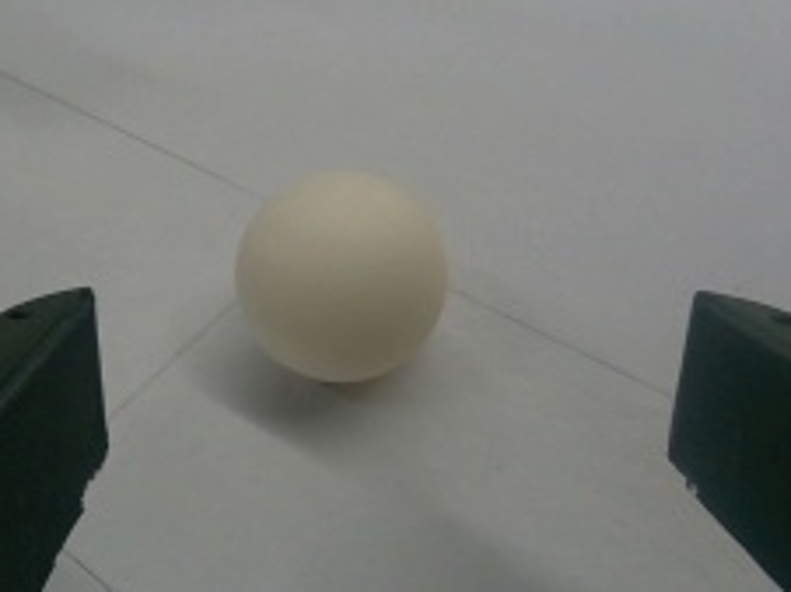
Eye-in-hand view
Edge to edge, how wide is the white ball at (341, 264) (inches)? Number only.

1.5

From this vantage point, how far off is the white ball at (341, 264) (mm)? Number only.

127

